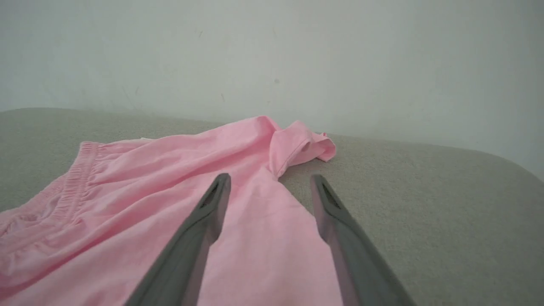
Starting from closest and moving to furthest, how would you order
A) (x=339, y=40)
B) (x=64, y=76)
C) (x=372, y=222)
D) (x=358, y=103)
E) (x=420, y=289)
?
(x=420, y=289)
(x=372, y=222)
(x=339, y=40)
(x=358, y=103)
(x=64, y=76)

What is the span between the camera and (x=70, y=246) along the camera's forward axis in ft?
0.51

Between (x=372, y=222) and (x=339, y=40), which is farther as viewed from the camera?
(x=339, y=40)

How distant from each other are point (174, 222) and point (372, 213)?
0.19 metres

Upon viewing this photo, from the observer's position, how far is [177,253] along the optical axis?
65 mm

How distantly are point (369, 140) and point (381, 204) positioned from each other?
0.483 ft

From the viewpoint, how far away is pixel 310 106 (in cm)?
46.7

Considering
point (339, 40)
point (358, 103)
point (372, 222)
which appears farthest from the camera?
point (358, 103)

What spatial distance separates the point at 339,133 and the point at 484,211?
0.30m

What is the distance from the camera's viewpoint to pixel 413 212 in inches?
8.64

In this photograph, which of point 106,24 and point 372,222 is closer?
point 372,222

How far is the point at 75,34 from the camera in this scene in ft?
1.49

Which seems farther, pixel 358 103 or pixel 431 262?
pixel 358 103

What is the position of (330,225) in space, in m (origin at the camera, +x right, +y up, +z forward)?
(0.023, -0.028, 0.081)

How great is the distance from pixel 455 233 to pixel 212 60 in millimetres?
476

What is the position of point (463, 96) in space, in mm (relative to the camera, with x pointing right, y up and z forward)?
(378, 109, 393)

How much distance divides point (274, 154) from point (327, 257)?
0.12 meters

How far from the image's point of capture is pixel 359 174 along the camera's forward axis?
10.44 inches

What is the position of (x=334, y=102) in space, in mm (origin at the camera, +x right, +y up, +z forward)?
(139, 107, 451)

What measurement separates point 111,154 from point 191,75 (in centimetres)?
28.4

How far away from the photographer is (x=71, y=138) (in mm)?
317

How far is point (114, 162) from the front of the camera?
0.23m

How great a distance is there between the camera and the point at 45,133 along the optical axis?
0.33m
